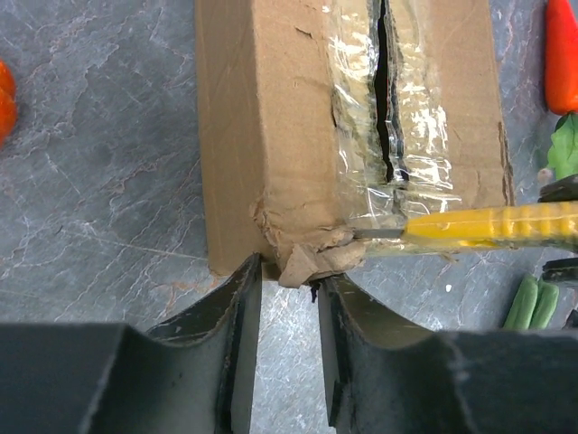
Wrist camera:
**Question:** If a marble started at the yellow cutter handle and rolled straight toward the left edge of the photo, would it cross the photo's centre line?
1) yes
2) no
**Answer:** 1)

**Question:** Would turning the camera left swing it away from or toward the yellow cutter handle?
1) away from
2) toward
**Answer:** 1)

